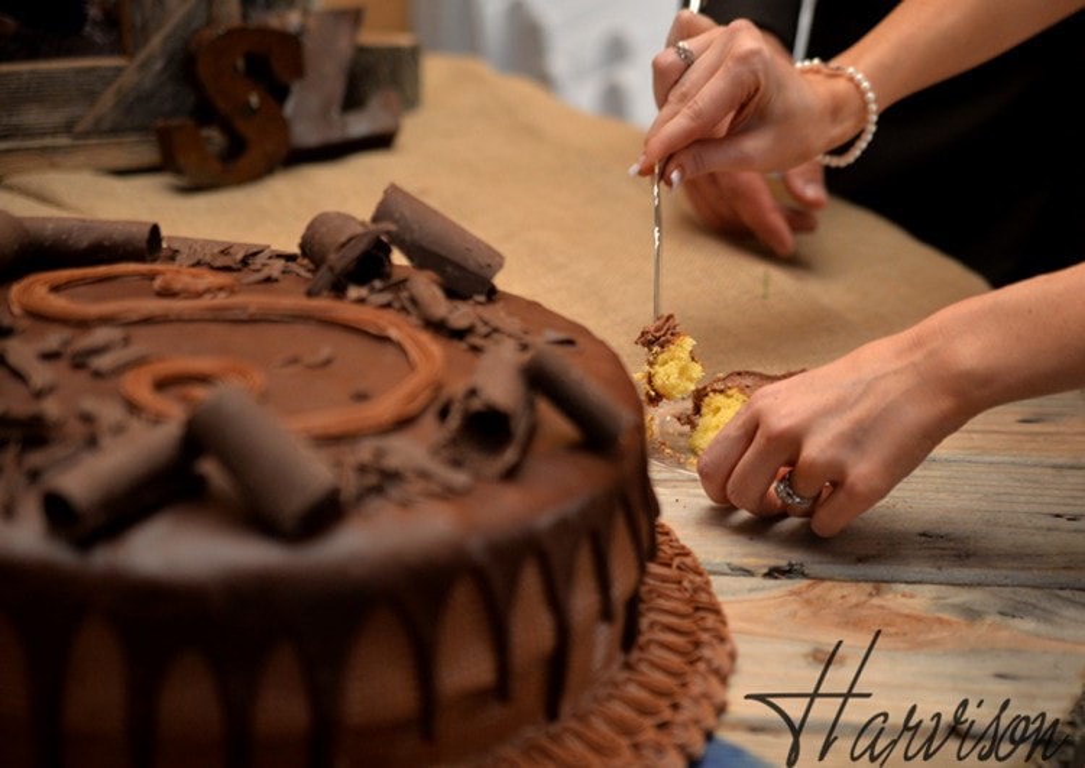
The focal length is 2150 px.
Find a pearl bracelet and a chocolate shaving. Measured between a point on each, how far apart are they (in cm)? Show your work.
Pearl bracelet: at (865, 99), depth ≈ 113.9 cm
Chocolate shaving: at (120, 483), depth ≈ 70.4 cm
Offset in the image plane ≈ 35.9 cm
Depth offset = 113.9 − 70.4 = 43.5 cm
Straight-line distance = √(offset in the image plane² + depth offset²) = √(35.9² + 43.5²) = 56.4 cm
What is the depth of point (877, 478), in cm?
87.6
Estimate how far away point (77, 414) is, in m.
0.751
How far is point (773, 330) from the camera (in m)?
1.181
